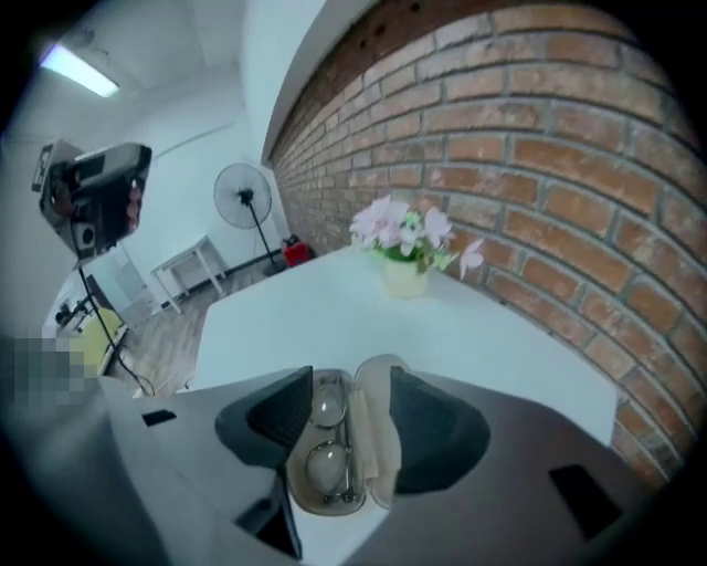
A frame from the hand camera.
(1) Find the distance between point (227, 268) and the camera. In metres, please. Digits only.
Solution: 2.279
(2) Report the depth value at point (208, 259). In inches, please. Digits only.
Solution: 81.3
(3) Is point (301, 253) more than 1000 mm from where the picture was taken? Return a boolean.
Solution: true
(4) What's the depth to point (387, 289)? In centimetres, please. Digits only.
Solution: 35.5
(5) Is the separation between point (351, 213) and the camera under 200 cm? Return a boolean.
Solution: true
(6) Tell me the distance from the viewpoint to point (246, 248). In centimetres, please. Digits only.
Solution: 230.1
